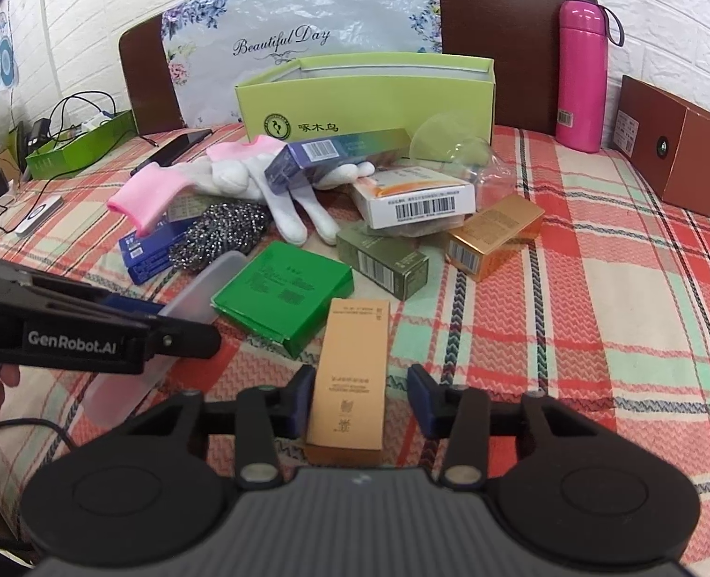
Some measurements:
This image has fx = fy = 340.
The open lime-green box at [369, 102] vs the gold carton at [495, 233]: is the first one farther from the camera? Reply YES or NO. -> YES
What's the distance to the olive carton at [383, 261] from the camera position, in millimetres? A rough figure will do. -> 200 mm
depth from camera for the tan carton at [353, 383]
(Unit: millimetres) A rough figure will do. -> 128 mm
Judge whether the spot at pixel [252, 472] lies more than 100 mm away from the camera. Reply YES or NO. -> NO
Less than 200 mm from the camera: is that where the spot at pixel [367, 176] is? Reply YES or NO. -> NO
